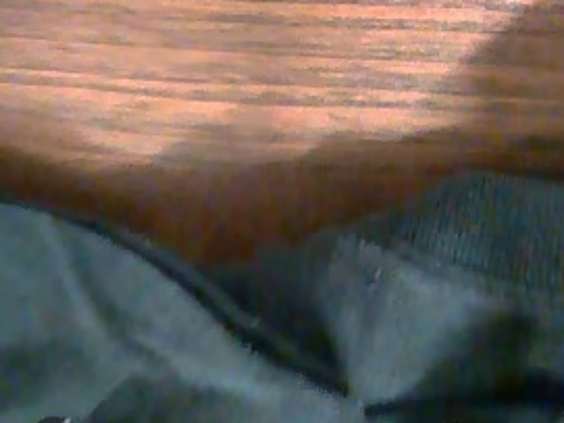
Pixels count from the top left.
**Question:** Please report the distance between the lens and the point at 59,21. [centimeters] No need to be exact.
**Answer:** 15

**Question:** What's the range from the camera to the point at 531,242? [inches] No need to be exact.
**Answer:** 5

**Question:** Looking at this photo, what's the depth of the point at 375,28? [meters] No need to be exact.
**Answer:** 0.13

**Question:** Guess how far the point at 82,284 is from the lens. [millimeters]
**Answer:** 156

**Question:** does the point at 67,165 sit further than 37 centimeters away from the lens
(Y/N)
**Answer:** N

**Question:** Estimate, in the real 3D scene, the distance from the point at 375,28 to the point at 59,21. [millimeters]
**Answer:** 69

